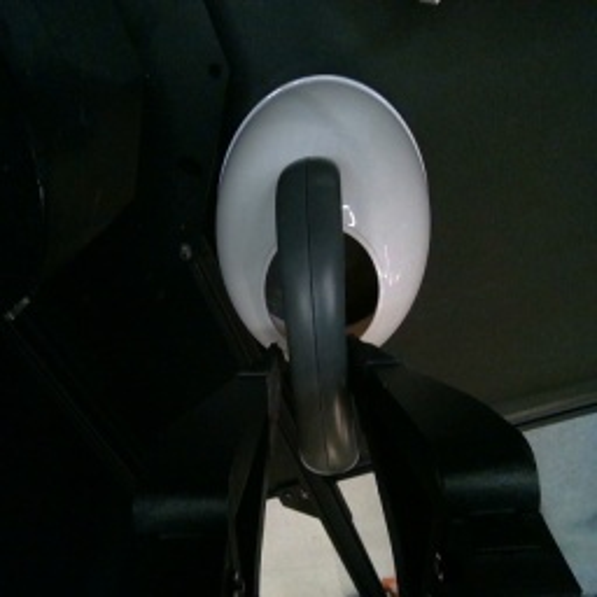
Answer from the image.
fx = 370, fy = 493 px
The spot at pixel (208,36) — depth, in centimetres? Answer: 17.7 cm.
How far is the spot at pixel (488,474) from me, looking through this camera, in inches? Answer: 2.8 in.
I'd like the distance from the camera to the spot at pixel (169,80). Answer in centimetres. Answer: 18.7 cm.
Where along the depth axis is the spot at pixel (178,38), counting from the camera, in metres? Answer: 0.179 m.
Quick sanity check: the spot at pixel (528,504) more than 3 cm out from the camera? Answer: Yes.
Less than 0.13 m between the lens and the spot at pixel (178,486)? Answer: Yes.
